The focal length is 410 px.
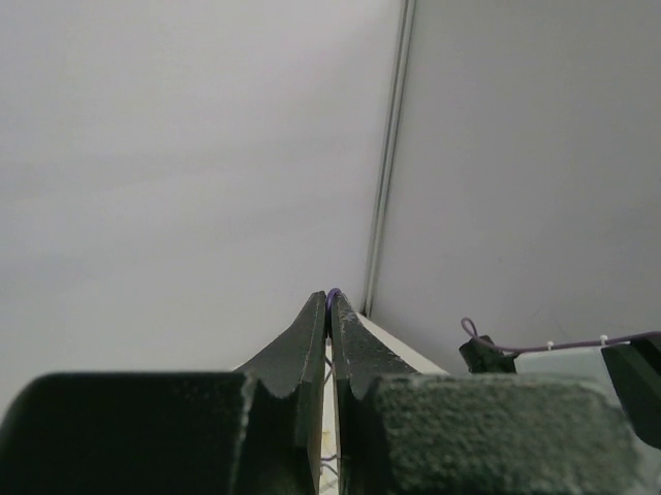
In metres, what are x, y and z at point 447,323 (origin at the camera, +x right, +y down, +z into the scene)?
(0.312, 0.189, 1.101)

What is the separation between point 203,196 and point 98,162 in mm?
196

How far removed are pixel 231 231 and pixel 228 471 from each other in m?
0.872

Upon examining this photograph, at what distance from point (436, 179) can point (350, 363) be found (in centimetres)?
99.5

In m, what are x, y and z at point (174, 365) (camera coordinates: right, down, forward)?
(-0.357, 0.251, 0.906)

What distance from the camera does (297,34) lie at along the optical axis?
2.615 ft

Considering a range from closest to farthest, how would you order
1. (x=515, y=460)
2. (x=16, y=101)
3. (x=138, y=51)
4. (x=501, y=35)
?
(x=515, y=460), (x=16, y=101), (x=138, y=51), (x=501, y=35)

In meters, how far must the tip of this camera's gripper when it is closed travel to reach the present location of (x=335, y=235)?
0.951

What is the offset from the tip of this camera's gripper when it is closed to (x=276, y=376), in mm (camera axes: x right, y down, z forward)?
(-9, 5, -76)

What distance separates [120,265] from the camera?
2.422 ft

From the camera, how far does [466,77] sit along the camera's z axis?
2.954 feet

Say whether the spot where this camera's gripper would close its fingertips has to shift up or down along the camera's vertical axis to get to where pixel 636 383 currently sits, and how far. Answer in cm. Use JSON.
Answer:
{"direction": "down", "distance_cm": 14.2}

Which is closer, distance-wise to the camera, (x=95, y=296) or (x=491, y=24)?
(x=95, y=296)

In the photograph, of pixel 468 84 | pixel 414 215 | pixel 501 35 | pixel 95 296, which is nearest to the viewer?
pixel 95 296

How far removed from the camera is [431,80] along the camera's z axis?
0.965 m

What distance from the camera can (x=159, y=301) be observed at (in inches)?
32.29

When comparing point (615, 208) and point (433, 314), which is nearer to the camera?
point (615, 208)

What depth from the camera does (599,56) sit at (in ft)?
2.334

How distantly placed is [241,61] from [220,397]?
81.5 cm

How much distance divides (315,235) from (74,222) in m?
0.543

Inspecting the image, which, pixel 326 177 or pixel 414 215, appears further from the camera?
pixel 414 215

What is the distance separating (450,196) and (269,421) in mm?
1019

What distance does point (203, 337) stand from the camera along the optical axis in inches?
36.69

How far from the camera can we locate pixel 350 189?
42.06 inches

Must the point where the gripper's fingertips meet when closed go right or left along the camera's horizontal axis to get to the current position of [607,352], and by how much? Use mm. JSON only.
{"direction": "right", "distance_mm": 362}

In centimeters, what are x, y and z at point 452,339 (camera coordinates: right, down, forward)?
(32.7, 23.4, 110.1)

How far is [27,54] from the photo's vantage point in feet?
1.784
